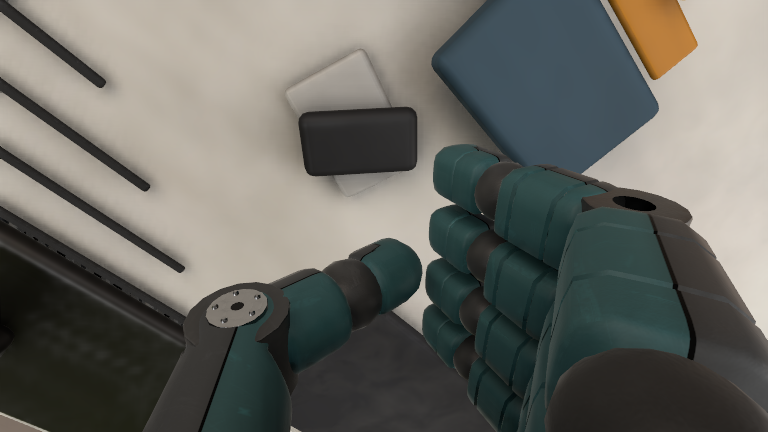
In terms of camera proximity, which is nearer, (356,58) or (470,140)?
(356,58)

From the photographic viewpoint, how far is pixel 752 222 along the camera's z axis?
0.361 metres

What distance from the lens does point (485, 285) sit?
13.4 cm

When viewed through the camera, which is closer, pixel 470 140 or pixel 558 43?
pixel 558 43

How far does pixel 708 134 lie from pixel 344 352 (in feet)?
1.308

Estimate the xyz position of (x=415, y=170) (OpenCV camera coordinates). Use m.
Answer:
(0.028, -0.040, 0.313)

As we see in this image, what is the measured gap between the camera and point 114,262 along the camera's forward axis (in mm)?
332

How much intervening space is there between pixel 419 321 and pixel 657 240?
1.097 feet

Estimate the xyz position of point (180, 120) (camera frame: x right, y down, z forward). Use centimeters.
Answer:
(-16.1, -7.5, 28.2)

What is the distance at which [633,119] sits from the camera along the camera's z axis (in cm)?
25.2

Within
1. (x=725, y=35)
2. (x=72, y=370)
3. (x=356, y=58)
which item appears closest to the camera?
(x=356, y=58)

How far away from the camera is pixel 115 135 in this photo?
0.283m

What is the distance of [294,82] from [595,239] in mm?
254

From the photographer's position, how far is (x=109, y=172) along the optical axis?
29.5 centimetres

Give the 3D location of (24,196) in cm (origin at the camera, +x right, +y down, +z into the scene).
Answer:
(-30.2, -1.6, 29.9)

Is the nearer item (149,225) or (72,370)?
(149,225)

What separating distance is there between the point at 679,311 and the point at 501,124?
212 mm

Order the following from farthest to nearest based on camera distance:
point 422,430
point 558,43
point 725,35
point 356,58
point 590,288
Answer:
point 422,430 > point 725,35 > point 356,58 > point 558,43 > point 590,288

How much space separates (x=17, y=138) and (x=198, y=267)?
0.167 m

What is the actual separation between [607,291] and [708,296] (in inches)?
0.63

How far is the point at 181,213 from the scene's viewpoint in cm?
31.5

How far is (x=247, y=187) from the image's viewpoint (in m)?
0.309

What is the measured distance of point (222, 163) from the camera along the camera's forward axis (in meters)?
0.299
